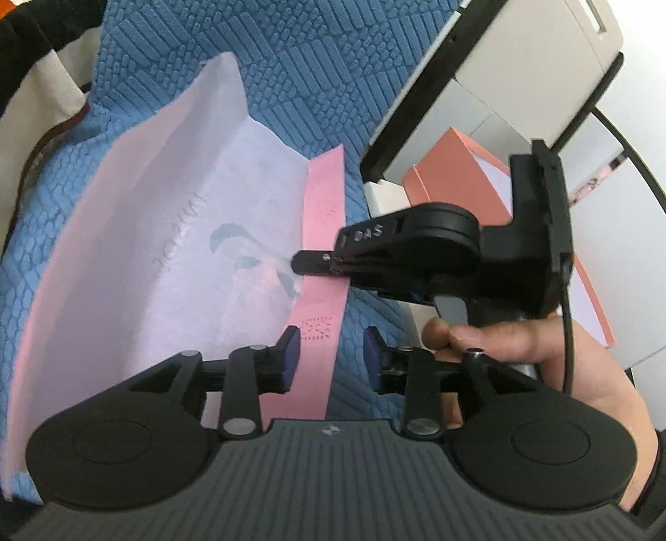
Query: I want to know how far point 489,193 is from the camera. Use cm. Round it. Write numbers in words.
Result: thirty-three centimetres
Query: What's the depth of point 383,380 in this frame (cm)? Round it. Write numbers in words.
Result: ten centimetres
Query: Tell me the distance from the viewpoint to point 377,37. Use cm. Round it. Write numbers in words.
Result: twenty-seven centimetres
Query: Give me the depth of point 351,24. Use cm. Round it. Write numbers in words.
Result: twenty-six centimetres
